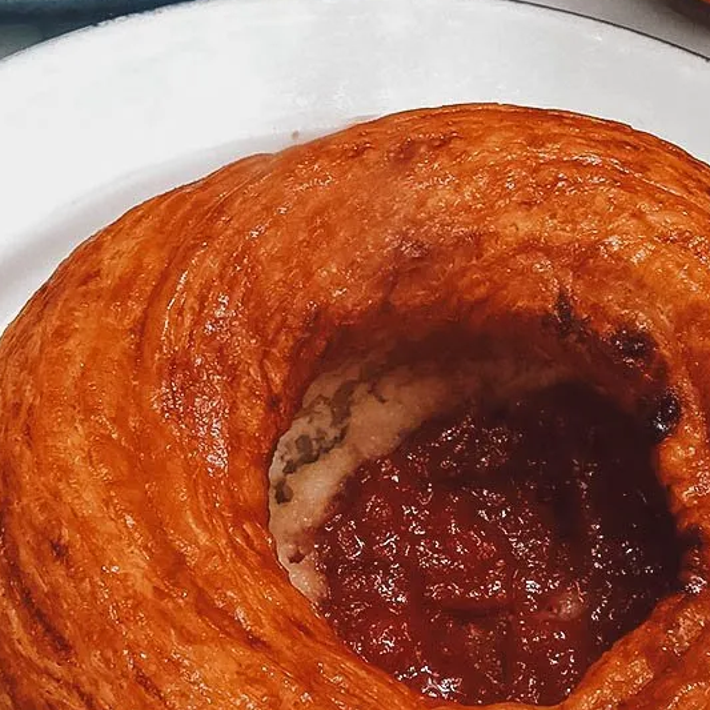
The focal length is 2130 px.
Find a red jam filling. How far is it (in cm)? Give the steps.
Location: (504, 545)
Edge pixels: (331, 621), (657, 477)
Span in the image = √((657 - 331)² + (621 - 477)²) = 356 px
True span ≈ 4.7 cm
Depth = focal length · true span / span in the image = 2130 · 4.7 / 356 = 28.1 cm
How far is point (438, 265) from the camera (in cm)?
28.1
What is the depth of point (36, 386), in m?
0.267
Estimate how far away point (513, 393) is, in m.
0.290
